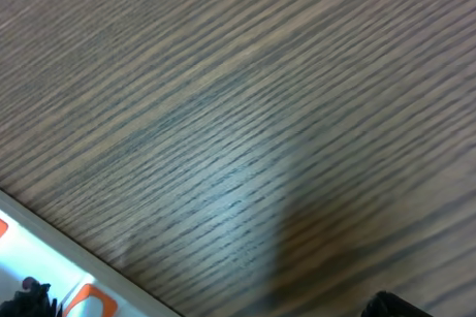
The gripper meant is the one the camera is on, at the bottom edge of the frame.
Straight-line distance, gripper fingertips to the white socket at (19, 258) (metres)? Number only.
0.081

